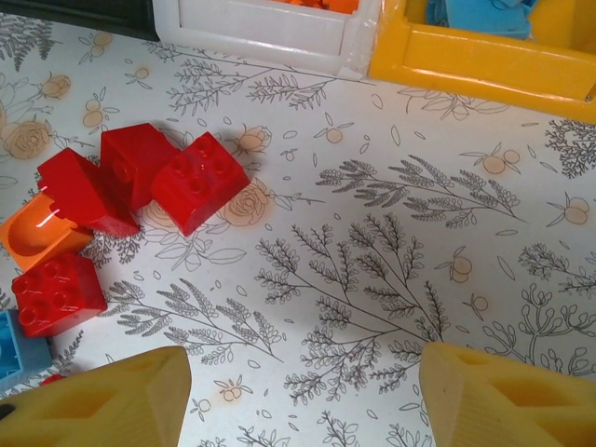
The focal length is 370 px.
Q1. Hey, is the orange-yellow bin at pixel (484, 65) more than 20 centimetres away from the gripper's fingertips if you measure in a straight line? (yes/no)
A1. No

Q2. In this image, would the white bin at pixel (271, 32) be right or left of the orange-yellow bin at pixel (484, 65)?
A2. left

